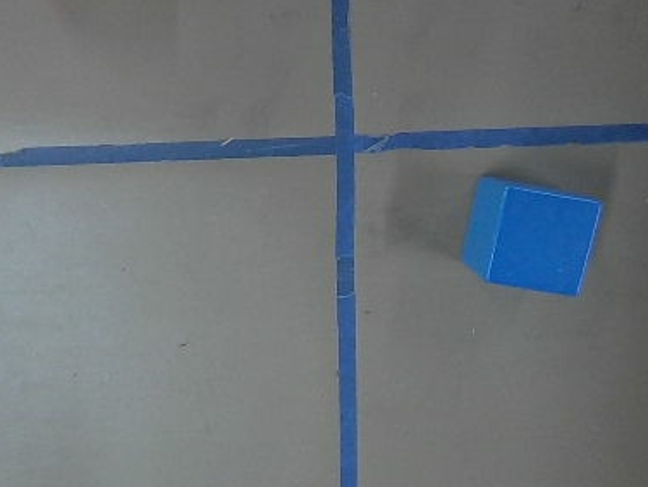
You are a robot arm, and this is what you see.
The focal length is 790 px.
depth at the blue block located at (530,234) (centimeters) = 39.0
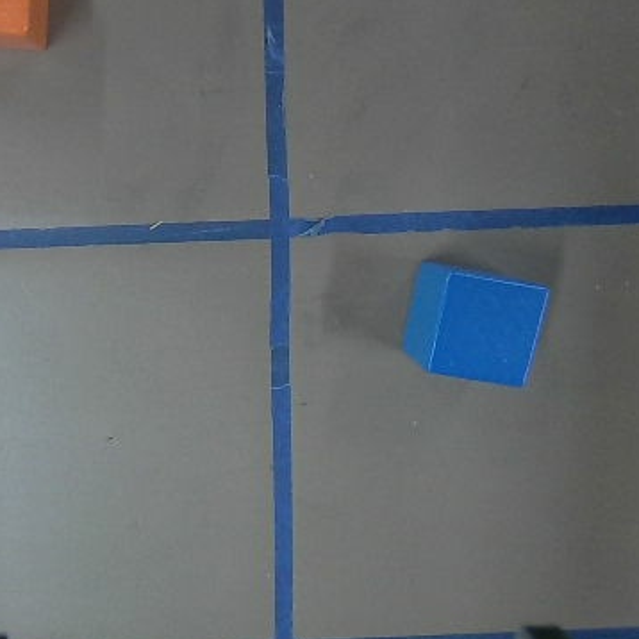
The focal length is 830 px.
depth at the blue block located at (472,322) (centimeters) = 38.6
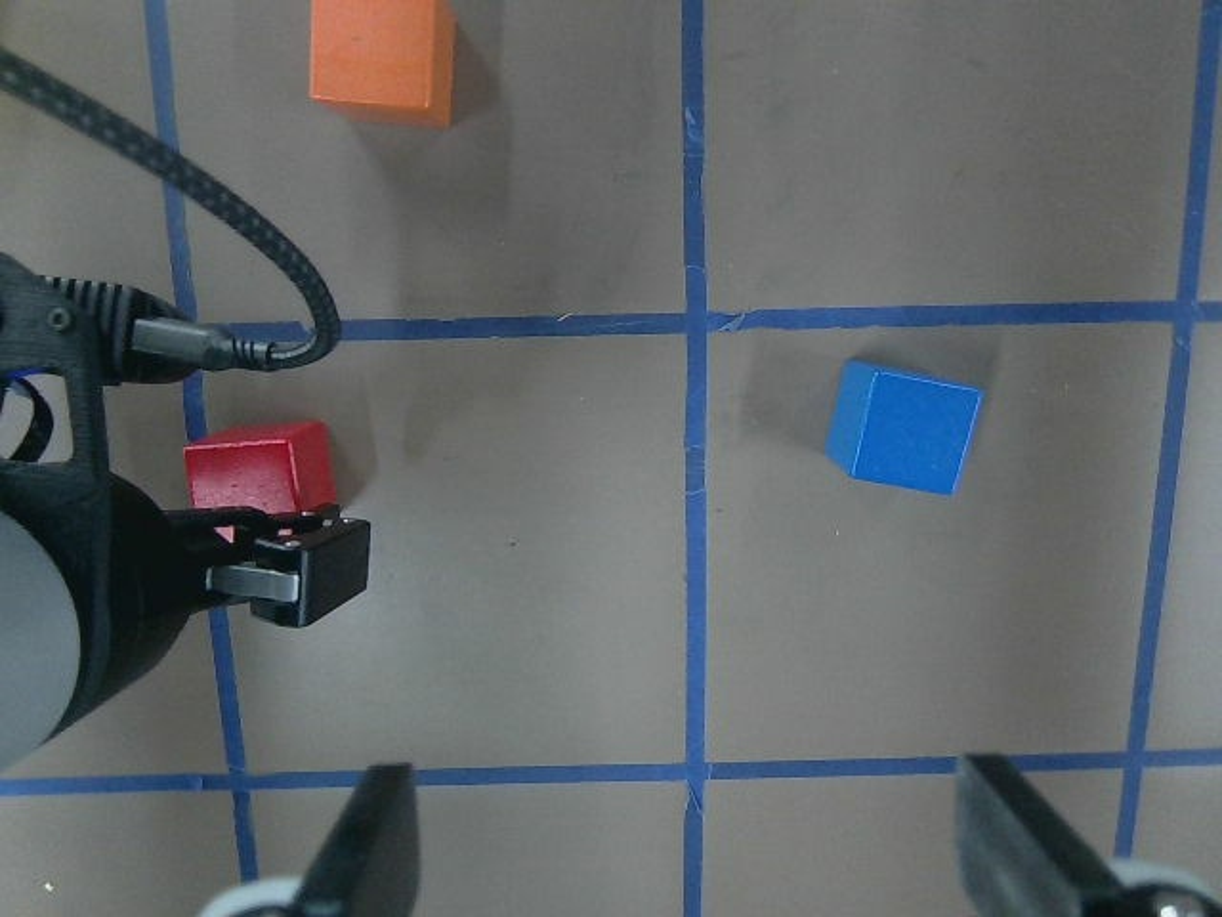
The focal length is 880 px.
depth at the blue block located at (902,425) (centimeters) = 38.8
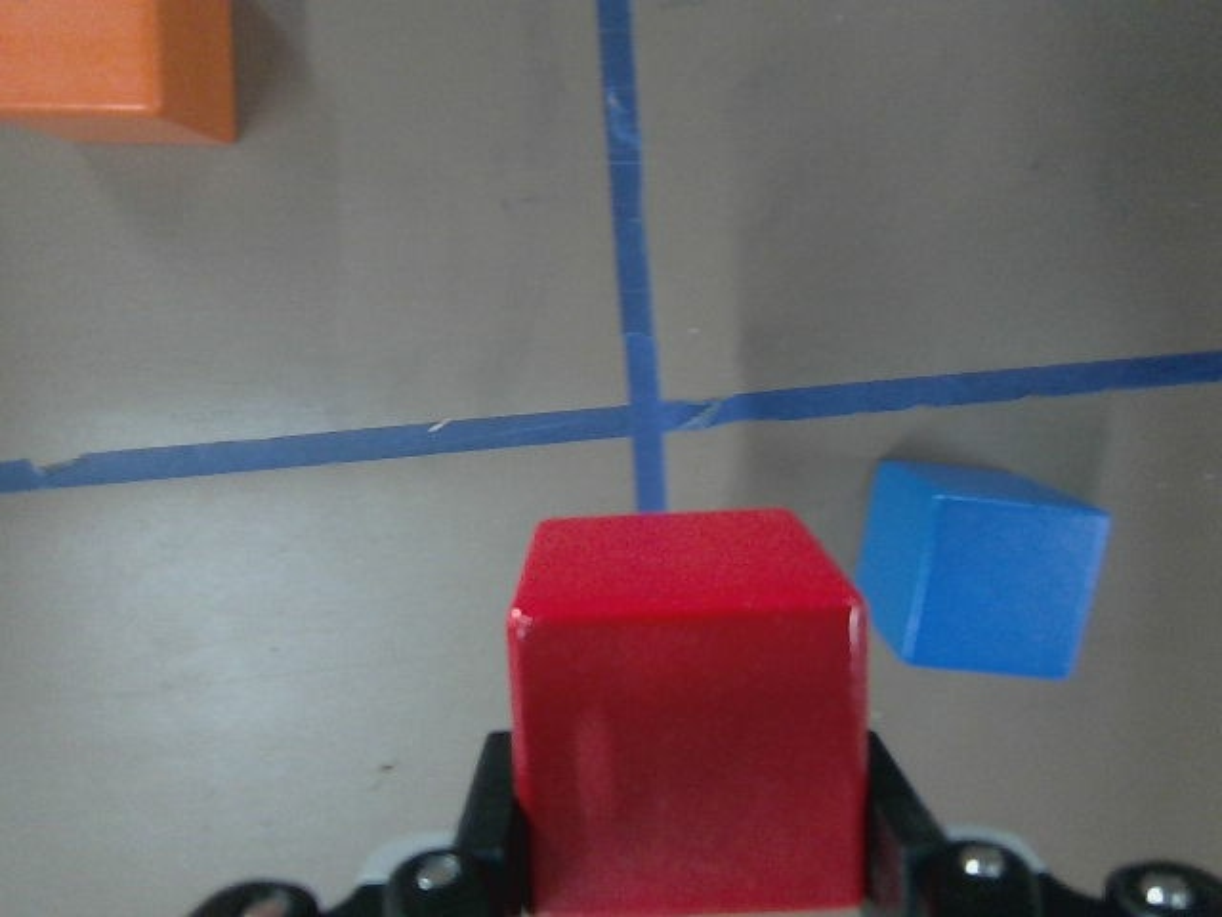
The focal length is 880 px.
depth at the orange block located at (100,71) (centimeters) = 20.8
